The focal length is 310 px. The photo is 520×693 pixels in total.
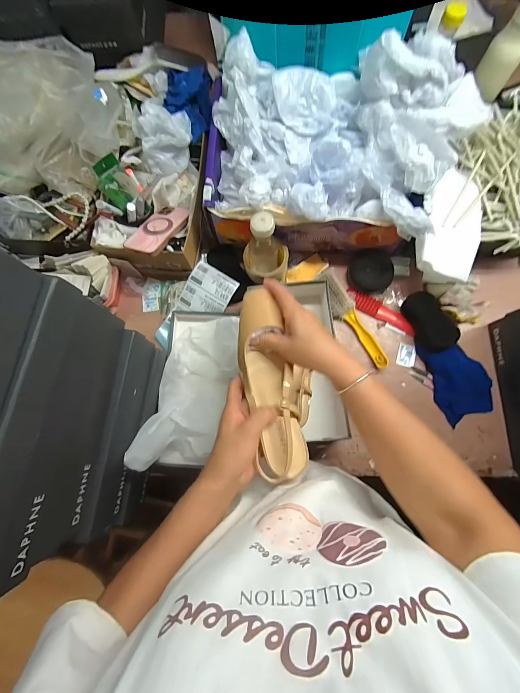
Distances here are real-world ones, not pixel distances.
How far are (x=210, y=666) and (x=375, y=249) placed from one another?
2.097 ft

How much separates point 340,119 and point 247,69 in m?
0.183

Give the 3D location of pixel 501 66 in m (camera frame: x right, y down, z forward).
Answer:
(0.466, -0.539, 0.588)

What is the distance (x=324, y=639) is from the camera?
0.190 m

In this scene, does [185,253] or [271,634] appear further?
[185,253]

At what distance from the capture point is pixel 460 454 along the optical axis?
0.587 metres

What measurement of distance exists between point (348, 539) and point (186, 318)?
0.515 metres

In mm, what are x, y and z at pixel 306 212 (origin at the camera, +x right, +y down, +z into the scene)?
(77, -223, 508)

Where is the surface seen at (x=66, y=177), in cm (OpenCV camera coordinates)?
(-37.1, -32.4, 58.5)

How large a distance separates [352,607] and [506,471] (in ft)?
1.853

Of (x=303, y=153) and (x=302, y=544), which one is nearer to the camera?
(x=302, y=544)

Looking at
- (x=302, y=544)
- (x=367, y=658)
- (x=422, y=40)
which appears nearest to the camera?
(x=367, y=658)

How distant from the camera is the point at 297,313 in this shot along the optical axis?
379mm

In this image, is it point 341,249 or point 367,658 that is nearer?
point 367,658

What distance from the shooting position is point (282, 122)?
557 mm

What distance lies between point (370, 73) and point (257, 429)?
1.947ft

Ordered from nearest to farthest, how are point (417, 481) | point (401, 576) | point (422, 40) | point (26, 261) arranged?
1. point (401, 576)
2. point (417, 481)
3. point (422, 40)
4. point (26, 261)

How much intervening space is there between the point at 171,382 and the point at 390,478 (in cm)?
42.0

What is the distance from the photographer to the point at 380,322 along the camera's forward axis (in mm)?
647

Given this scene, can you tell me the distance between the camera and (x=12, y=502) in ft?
0.897

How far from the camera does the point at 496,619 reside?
8.06 inches

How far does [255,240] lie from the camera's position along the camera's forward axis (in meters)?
0.547

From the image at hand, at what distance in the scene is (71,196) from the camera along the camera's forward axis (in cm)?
59.7
